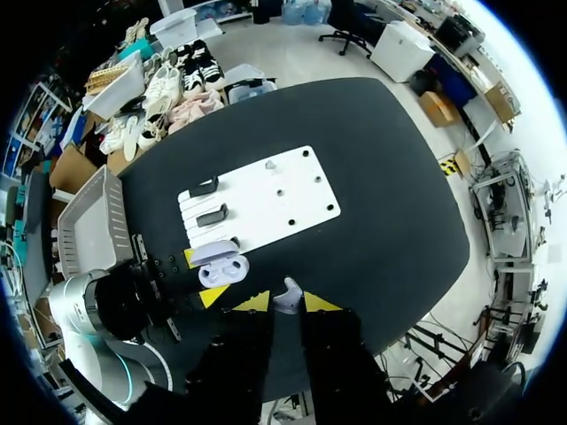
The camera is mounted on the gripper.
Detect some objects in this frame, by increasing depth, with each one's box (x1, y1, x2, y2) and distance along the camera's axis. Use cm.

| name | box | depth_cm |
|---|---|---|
| white board | [178, 146, 341, 253] | 35.1 |
| white sneaker | [138, 97, 171, 150] | 54.6 |
| white sneaker | [161, 68, 182, 107] | 58.2 |
| black sneaker | [182, 58, 204, 99] | 58.9 |
| black sneaker | [198, 58, 225, 91] | 59.5 |

